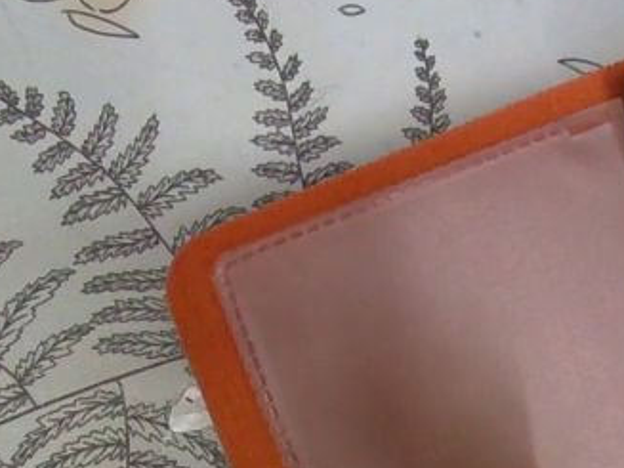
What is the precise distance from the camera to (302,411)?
3.69 inches

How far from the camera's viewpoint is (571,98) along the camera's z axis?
97 millimetres

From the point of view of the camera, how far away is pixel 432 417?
0.094m

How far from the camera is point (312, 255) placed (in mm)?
94

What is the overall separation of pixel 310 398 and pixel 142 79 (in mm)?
48

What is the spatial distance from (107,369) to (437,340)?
4.3cm

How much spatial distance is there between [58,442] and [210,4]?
0.203 ft

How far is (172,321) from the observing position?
3.84 inches

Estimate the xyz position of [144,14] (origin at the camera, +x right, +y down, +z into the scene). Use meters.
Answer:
(-0.023, -0.030, 0.102)

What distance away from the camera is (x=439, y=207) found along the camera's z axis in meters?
0.096

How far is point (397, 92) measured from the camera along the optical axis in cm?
10.2

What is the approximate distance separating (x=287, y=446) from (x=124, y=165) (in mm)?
43

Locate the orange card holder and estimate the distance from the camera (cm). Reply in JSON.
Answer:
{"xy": [212, 407], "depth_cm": 9.2}

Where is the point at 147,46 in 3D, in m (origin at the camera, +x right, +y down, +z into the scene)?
(-0.022, -0.025, 0.102)

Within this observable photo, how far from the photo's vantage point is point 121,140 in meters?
0.100
